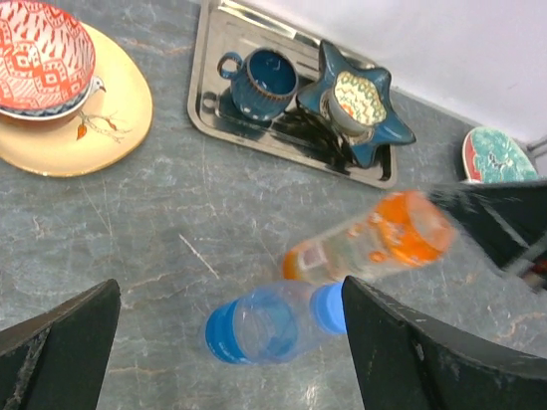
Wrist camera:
A robot ignoring depth compares the image sizes of the orange bottle near (405,233) and the dark blue cup. Would it underestimate or overestimate the true size of the orange bottle near (405,233) relative to the dark blue cup? overestimate
A gripper sweeps horizontally across the image from the left edge to the right edge. Which does it pass first, the dark blue cup or the orange bottle near (405,233)? the dark blue cup
In the image, which direction should the orange bottle near (405,233) be nudged to increase its distance from the dark blue cup, left or right? right
